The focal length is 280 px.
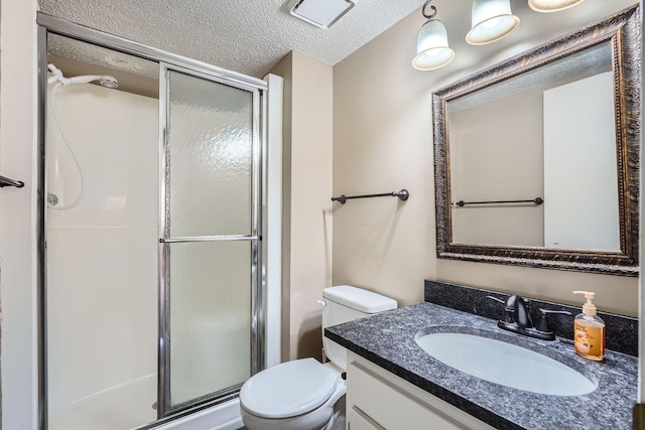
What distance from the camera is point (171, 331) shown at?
157 centimetres

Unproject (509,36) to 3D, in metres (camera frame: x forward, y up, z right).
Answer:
(1.08, 0.68, 0.71)

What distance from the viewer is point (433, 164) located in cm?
133

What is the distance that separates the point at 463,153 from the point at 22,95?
182 centimetres

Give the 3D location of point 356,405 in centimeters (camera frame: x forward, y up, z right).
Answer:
(88, -59, 10)

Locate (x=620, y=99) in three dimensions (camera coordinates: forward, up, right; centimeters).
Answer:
(82, 34, 86)

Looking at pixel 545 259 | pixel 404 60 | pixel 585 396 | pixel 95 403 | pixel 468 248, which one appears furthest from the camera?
pixel 95 403

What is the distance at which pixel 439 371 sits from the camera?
0.70m

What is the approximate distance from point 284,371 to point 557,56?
5.60 ft

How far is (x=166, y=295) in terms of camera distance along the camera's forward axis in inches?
60.4

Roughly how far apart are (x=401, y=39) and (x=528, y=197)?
3.47 ft

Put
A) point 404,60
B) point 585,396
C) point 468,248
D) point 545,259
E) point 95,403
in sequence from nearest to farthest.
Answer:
point 585,396
point 545,259
point 468,248
point 404,60
point 95,403

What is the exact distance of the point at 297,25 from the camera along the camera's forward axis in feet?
5.14

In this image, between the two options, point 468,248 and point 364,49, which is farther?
point 364,49

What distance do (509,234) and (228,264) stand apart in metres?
1.50

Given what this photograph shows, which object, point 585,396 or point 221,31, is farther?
point 221,31

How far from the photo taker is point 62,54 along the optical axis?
174 cm

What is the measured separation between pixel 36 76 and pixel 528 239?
203 cm

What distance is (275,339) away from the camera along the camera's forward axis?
6.05 ft

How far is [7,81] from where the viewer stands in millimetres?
1085

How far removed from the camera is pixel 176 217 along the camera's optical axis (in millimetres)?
1577

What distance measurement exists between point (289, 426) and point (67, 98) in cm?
236
